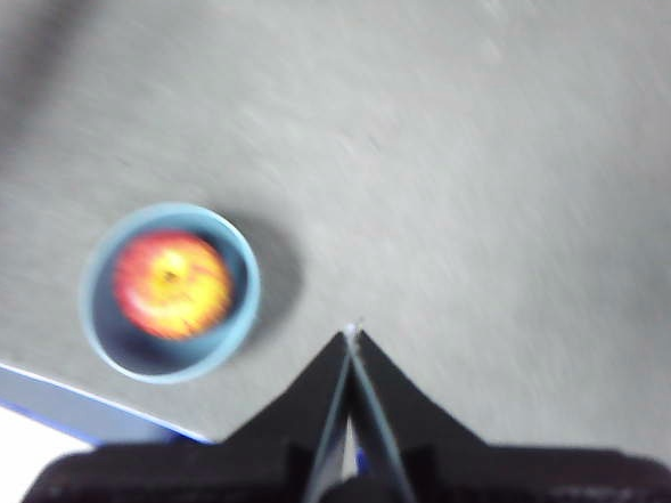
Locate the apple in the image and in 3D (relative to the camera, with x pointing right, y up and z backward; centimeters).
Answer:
[174, 284], at (-10.7, -2.2, -34.8)

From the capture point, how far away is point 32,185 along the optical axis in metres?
0.460

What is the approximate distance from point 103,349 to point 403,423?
0.310 meters

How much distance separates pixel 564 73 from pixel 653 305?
0.201 metres

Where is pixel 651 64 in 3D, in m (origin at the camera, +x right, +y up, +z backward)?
(0.261, 0.155, -0.415)

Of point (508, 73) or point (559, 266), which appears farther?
point (508, 73)

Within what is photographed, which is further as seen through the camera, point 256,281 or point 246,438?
point 256,281

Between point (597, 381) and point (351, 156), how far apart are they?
0.250 metres

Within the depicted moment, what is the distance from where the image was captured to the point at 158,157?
0.452 meters

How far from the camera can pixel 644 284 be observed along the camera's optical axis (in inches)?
14.37

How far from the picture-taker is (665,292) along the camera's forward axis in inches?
14.23

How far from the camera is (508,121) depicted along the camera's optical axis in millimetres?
418

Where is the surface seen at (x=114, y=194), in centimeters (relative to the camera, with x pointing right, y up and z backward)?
(-18.9, 4.9, -44.7)

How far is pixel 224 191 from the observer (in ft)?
1.426

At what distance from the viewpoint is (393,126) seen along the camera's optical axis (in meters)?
0.431

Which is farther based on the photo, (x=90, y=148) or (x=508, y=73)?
(x=90, y=148)

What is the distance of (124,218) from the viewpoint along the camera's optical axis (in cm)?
43.9

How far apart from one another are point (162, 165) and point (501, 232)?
0.290 m
